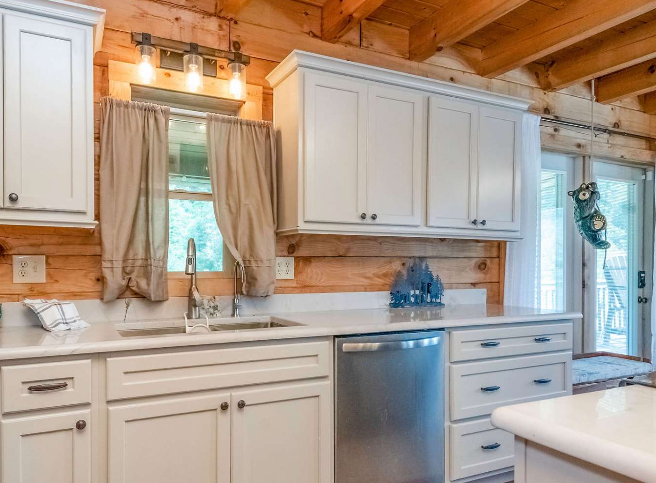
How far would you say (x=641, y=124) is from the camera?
14.0 feet

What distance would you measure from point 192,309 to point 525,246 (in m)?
2.24

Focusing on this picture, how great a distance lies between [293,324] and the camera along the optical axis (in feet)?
7.83

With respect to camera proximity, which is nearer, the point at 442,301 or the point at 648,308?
the point at 442,301

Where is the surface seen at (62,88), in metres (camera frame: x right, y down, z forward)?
(-1.04, -0.60, 2.09)

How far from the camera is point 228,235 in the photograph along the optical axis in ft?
8.40

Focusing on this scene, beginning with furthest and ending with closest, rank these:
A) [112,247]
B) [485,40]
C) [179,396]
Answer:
[485,40] → [112,247] → [179,396]

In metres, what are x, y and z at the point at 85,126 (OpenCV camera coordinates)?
(-0.97, -0.46, 2.12)

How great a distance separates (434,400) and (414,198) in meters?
1.08

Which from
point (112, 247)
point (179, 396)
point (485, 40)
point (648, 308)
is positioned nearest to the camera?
point (179, 396)

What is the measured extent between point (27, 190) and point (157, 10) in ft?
3.76

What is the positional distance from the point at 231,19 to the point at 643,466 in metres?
2.71

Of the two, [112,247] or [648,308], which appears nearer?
[112,247]

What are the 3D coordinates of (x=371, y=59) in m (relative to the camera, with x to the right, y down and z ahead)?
(0.26, -1.08, 3.16)

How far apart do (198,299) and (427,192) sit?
1.35m

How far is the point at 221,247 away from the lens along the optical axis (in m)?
2.69

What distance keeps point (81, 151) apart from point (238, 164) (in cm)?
74

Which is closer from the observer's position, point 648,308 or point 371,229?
point 371,229

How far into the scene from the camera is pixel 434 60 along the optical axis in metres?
3.39

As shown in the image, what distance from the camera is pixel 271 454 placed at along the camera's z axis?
2.09 metres

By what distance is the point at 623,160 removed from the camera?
4.14m

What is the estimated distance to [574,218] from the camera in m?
3.92

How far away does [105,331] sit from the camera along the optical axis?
2079 millimetres
